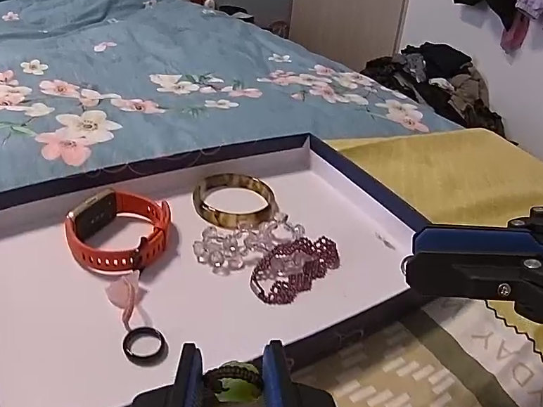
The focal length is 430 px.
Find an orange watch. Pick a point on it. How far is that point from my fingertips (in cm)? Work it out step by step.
Where the fingertips would meet: pixel (229, 358), depth ≈ 13.1 cm
Orange watch: pixel (93, 213), depth ≈ 27.7 cm
Ahead = object depth − fingertip depth = 27.7 − 13.1 = 14.6 cm
Right of the fingertips ≈ -9.0 cm
Down from the fingertips ≈ -5.6 cm
Straight-line distance = √(ahead² + right² + down²) = √(14.6² + (-9.0)² + (-5.6)²) = 18.0 cm
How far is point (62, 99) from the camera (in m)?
0.626
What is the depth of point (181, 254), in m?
0.279
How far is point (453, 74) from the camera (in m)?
1.477
